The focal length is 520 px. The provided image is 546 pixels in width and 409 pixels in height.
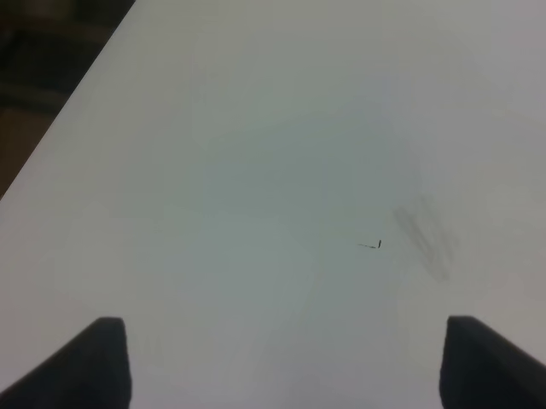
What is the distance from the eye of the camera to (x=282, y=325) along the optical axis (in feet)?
1.246

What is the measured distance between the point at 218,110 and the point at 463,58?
0.251m

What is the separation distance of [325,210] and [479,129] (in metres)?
0.169

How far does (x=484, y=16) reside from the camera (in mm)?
554

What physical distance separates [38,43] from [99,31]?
0.155m

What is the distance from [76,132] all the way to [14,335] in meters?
0.194

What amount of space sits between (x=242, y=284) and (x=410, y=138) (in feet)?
0.679

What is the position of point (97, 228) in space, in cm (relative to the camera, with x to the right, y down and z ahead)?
(-14.3, 2.2, 42.7)

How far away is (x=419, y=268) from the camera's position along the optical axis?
0.405 metres

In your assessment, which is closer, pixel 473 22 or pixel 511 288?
pixel 511 288

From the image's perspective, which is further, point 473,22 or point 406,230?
point 473,22

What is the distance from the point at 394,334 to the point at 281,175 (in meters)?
0.163

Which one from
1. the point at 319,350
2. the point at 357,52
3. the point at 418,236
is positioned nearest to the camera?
the point at 319,350

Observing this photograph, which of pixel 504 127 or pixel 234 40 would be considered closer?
pixel 504 127

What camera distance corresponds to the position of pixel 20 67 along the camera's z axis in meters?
1.109

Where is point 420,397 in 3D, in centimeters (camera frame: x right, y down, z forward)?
(10.0, 13.2, 35.2)

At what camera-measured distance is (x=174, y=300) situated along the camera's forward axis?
1.284 feet

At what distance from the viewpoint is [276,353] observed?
369 mm

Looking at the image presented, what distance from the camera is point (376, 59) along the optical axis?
52.8cm

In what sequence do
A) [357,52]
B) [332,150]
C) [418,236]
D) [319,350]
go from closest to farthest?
[319,350], [418,236], [332,150], [357,52]

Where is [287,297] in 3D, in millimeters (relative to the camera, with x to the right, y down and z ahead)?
(11, 73, 392)

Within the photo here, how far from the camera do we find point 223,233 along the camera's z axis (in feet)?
1.390

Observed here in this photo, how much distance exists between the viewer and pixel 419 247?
41.5 centimetres
